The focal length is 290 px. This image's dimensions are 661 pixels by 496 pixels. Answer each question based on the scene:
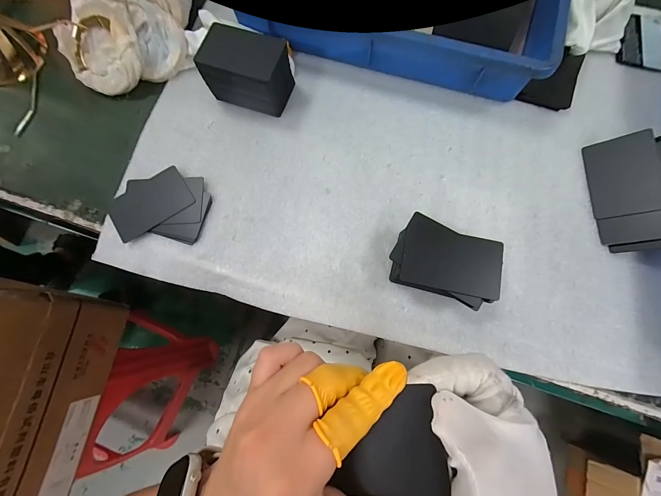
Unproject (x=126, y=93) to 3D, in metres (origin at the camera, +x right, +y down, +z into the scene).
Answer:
(-0.248, -0.188, 0.354)

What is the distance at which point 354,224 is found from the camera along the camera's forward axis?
0.308m

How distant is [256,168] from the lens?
1.071 feet

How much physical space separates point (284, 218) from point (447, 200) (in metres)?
0.176

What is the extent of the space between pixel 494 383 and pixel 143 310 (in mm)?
1152

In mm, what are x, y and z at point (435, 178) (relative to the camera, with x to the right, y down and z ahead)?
(115, -77, 320)

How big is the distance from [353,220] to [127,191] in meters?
0.249

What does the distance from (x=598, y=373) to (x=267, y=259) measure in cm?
33.0

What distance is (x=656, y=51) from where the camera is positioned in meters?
0.350

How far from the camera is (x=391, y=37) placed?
1.003 feet

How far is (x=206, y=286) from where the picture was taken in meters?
0.310

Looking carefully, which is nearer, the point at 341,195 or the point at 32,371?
the point at 341,195

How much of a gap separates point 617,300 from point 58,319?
0.738 meters

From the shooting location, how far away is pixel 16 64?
1.167ft

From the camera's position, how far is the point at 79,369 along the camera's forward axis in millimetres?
516

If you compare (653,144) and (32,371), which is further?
(32,371)

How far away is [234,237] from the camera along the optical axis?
0.307m

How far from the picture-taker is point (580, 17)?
0.321m

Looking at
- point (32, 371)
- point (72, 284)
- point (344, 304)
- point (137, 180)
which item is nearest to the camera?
point (344, 304)

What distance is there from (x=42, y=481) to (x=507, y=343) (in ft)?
2.339

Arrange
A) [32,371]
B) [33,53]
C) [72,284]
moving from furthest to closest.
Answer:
1. [72,284]
2. [32,371]
3. [33,53]

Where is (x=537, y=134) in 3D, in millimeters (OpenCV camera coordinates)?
(235, -130, 331)

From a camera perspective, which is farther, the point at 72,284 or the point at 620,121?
the point at 72,284
